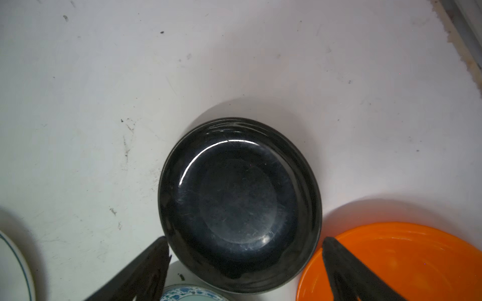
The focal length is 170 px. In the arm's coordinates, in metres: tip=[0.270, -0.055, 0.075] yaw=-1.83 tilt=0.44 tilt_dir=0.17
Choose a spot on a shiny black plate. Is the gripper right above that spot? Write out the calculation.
Shiny black plate: pixel (234, 198)
Where the gripper would land: (257, 201)
Error right in the picture ≈ -0.022 m
Error up in the picture ≈ 0.000 m
Picture right, in the arm's axes = (cos(yaw), sin(yaw)) = (cos(-1.83), sin(-1.83)) = (-0.256, -0.967)
Picture up, in the arm's axes = (-sin(yaw), cos(yaw)) = (0.967, -0.256)
Move = error right * picture right + error up * picture up = -0.022 * (-0.256, -0.967) + 0.000 * (0.967, -0.256) = (0.006, 0.021) m
Goal = tip + move = (0.270, -0.055) + (0.006, 0.021) = (0.276, -0.034) m
Length of the move = sqrt(0.006^2 + 0.021^2) = 0.022 m
Lined up (within 0.02 m)? 0.022 >= 0.02, so no
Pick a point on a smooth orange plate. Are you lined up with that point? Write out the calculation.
Smooth orange plate: pixel (391, 260)
Where the gripper would land: (257, 201)
Error right in the picture ≈ 0.111 m
Error up in the picture ≈ -0.036 m
Picture right, in the arm's axes = (cos(yaw), sin(yaw)) = (cos(-1.83), sin(-1.83)) = (-0.256, -0.967)
Picture up, in the arm's axes = (-sin(yaw), cos(yaw)) = (0.967, -0.256)
Move = error right * picture right + error up * picture up = 0.111 * (-0.256, -0.967) + (-0.036) * (0.967, -0.256) = (-0.063, -0.098) m
Goal = tip + move = (0.270, -0.055) + (-0.063, -0.098) = (0.207, -0.153) m
Length of the move = sqrt((-0.063)^2 + (-0.098)^2) = 0.117 m
Lined up (within 0.02 m)? 0.117 >= 0.02, so no
